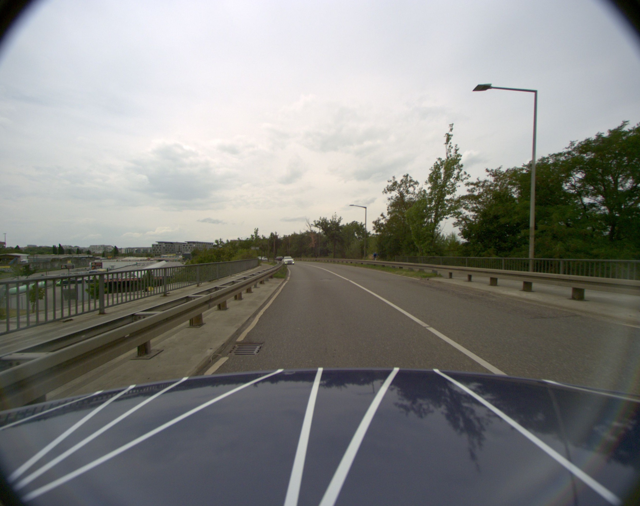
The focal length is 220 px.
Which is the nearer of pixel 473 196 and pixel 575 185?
pixel 575 185

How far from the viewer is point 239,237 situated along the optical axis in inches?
3086

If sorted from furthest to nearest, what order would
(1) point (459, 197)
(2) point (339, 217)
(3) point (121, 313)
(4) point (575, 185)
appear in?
(2) point (339, 217)
(1) point (459, 197)
(4) point (575, 185)
(3) point (121, 313)

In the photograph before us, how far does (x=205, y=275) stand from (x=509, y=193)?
21339 millimetres

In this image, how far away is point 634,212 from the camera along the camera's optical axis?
10380mm

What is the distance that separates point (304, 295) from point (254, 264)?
16234 millimetres

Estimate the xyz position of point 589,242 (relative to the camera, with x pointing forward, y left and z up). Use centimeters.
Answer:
(1060, -1267, 59)

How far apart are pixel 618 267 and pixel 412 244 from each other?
1490 centimetres

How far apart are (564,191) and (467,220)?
8400mm

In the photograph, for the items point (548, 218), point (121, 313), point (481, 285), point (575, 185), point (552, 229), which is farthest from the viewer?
point (575, 185)

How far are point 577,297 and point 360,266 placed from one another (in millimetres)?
17791

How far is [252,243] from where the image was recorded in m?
66.5

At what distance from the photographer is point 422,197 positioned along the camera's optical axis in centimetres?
1922

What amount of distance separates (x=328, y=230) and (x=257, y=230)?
35292mm

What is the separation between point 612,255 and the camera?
816cm

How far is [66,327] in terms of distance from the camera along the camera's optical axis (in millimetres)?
4833

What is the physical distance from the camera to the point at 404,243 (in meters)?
23.9

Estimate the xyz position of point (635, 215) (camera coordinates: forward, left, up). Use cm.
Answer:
(1103, -1540, 195)

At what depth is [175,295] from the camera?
864 centimetres

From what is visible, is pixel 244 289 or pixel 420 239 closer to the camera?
pixel 244 289

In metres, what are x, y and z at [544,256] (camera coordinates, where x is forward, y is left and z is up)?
(10.08, -10.03, -0.05)

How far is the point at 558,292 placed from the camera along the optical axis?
723 centimetres

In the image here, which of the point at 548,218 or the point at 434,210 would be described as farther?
the point at 434,210
